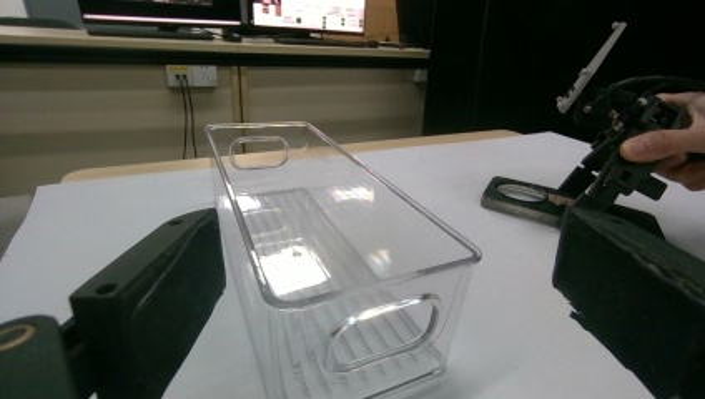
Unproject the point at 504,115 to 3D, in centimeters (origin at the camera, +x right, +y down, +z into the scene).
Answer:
(72.1, -39.0, 168.4)

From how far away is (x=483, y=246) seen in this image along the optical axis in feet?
1.00

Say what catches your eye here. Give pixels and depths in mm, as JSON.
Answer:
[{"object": "bin", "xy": [333, 241], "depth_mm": 293}]

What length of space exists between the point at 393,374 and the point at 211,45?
1.40 m

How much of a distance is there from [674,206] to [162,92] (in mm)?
1441

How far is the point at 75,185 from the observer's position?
14.26 inches

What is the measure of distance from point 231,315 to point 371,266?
100 mm

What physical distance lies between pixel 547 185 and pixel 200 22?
162.6cm

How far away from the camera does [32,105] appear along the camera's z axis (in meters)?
1.12

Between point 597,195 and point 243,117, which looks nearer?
point 597,195

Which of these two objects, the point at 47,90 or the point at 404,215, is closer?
the point at 404,215

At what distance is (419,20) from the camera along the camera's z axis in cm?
218.9

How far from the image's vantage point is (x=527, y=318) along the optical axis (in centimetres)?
23.0

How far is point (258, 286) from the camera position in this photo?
0.14 metres

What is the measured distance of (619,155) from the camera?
30.0 cm

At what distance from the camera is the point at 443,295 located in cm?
15.9

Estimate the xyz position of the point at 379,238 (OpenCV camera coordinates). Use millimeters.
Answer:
(20, 27, 246)
